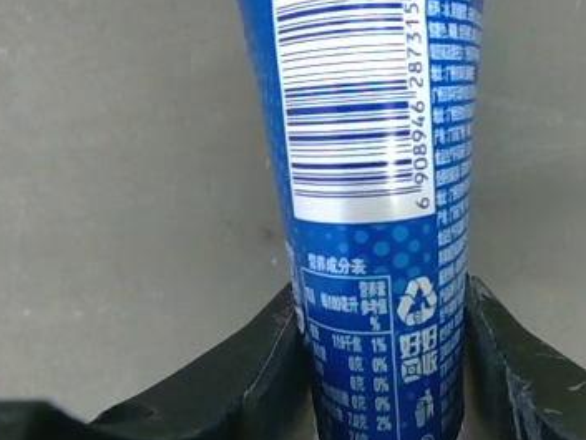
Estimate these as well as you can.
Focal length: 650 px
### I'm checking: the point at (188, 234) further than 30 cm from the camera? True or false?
false

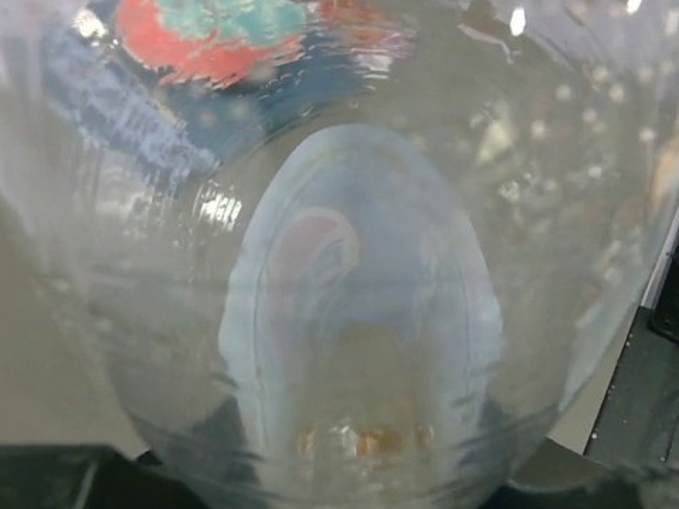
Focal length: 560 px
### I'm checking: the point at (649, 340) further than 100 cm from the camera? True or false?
false

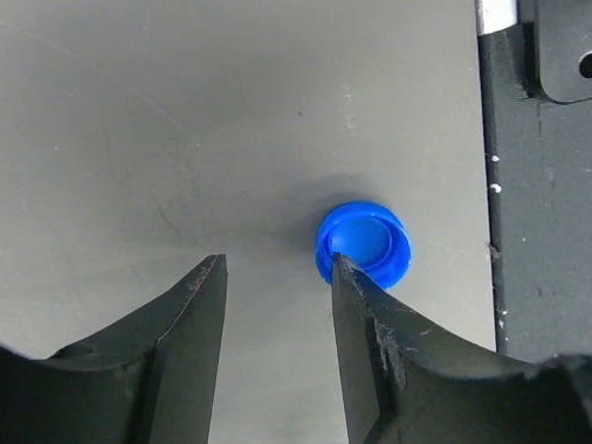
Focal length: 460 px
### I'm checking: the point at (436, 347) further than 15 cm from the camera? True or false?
false

